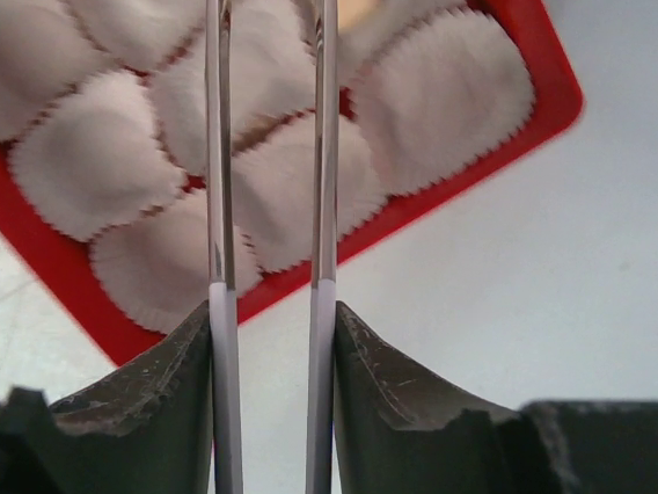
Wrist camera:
depth from camera for pixel <180, 255>
Roughly is fine. Reply in plain English.
=> Around 278 mm.
Work out how far the red box at <57, 276> is from the camera's viewpoint. Roughly is fine. Reply in plain English.
=> 234 mm from the camera.
How far back from the lens is the paper cups at <92, 168>? Roughly is fine. Reply in plain English.
=> The depth is 249 mm.
